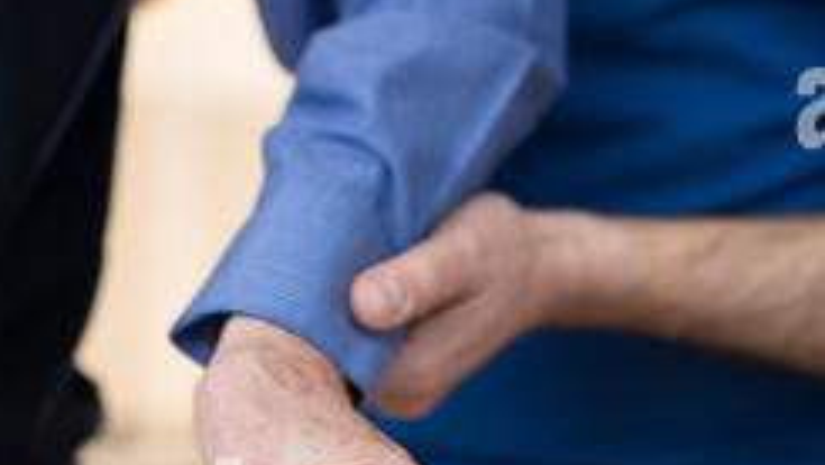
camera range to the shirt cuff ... 1.29 m
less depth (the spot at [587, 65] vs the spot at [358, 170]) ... the spot at [358, 170]
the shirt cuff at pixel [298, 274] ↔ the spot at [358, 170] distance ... 0.07 m
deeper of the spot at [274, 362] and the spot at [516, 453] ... the spot at [516, 453]
